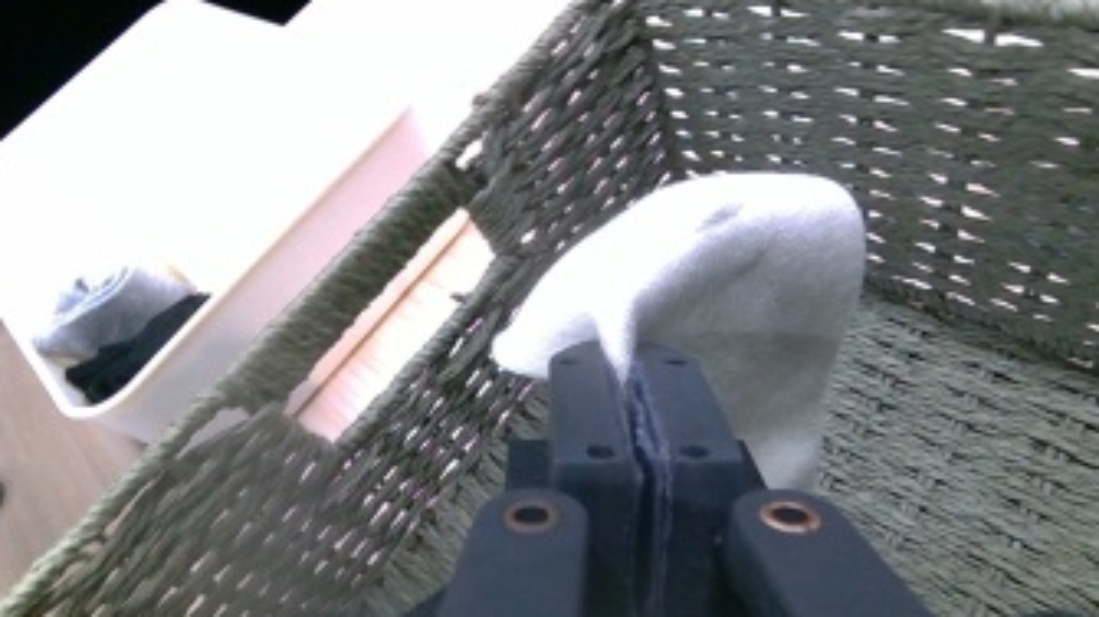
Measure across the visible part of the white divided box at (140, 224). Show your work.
Real size ≈ 19.9 cm
Endpoints: (20, 345), (317, 48)
Apparent size = √((317 - 20)² + (345 - 48)²) = 420 px
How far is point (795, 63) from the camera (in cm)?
20.7
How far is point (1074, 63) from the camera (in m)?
0.155
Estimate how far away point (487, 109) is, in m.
0.205
